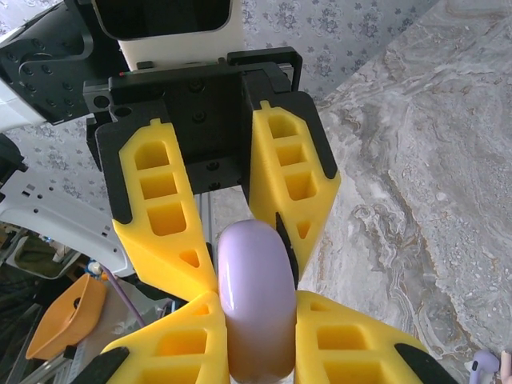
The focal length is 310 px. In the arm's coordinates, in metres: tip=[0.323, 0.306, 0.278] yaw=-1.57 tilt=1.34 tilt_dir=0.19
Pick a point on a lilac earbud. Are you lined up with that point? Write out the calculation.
Lilac earbud: at (486, 362)
Going straight down, the gripper lands at: (260, 310)
Offset right in the picture ≈ 0.028 m
Offset up in the picture ≈ 0.045 m (measured in the arm's xy plane; from this camera angle, the point appears below the landing spot)
Picture right, in the arm's axes = (cos(yaw), sin(yaw)) = (cos(-1.57), sin(-1.57)) = (0.001, -1.000)
Picture up, in the arm's axes = (-sin(yaw), cos(yaw)) = (1.000, 0.001)
Move = offset right × picture right + offset up × picture up = 0.028 × (0.001, -1.000) + 0.045 × (1.000, 0.001) = (0.045, -0.028) m
New position = tip + move = (0.323, 0.306) + (0.045, -0.028) = (0.368, 0.278) m
Distance to move = √(0.045² + (-0.028)²) = 0.053 m
Lined up (within 0.02 m)? 0.053 ≥ 0.02, so no
